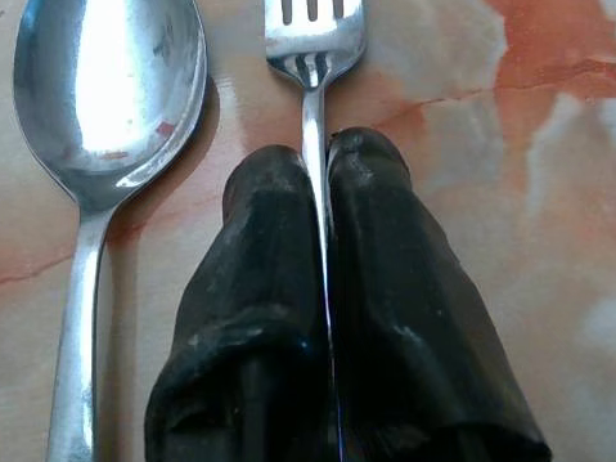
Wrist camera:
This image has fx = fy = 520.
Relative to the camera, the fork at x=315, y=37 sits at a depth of 0.119 m.
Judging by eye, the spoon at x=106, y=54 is 0.104 m from the camera.
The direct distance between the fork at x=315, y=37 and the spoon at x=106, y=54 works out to 0.047 m.
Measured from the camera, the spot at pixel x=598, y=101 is 0.111 m away.
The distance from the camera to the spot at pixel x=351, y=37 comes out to 0.119 m.
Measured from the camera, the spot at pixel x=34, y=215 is 0.098 m away.
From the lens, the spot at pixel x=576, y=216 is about 0.100 m away.
